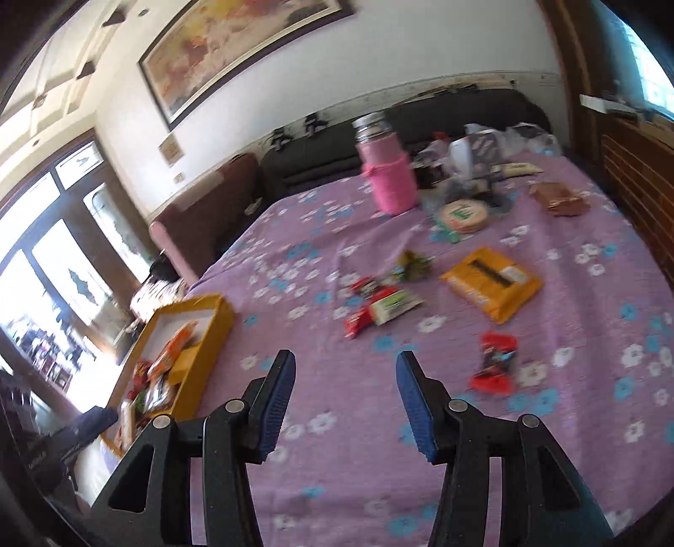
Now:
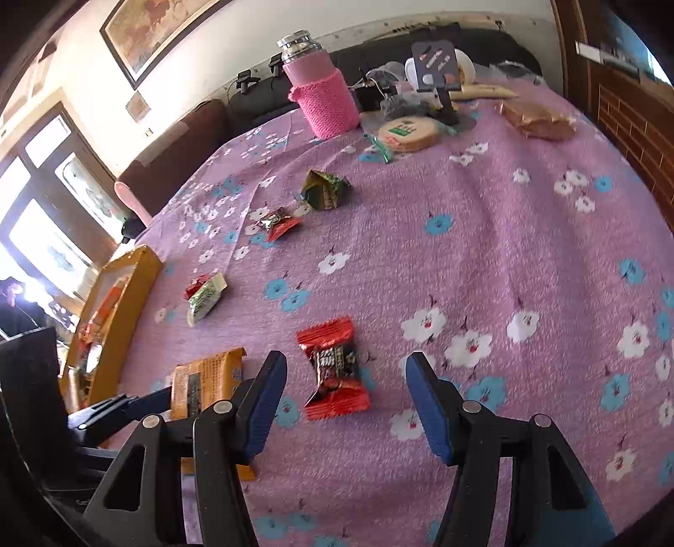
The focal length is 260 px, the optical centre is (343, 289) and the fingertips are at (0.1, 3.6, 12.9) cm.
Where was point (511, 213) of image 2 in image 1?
[549, 282]
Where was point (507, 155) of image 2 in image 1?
[542, 235]
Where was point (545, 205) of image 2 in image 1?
[571, 273]
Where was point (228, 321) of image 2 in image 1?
[342, 370]
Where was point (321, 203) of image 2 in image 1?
[411, 276]
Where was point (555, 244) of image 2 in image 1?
[579, 301]
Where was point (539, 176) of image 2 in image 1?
[565, 251]
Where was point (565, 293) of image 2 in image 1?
[587, 332]
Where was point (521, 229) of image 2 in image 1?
[557, 293]
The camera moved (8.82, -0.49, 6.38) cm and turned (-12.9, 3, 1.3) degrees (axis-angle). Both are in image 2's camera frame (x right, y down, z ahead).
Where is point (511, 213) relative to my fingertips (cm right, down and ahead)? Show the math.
Match in image 1: (549, 282)
Lens distortion: too large to triangulate
Depth ≈ 16.0 cm
Right of the camera ≈ 12.7 cm
Down from the camera ≈ -5.8 cm
From the fingertips = (right, down, depth) - fingertips = (12.7, -5.8, 16.0) - (0.1, 3.6, 12.9) = (12.6, -9.4, 3.1) cm
Between the fingers? no
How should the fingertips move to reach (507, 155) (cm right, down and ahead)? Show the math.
Match in image 1: (542, 235)
Lens distortion: too large to triangulate
Depth ≈ 19.5 cm
Right of the camera ≈ 16.3 cm
Down from the camera ≈ -13.4 cm
From the fingertips = (right, down, depth) - fingertips = (16.3, -13.4, 19.5) - (0.1, 3.6, 12.9) = (16.2, -17.0, 6.6) cm
Between the fingers? no
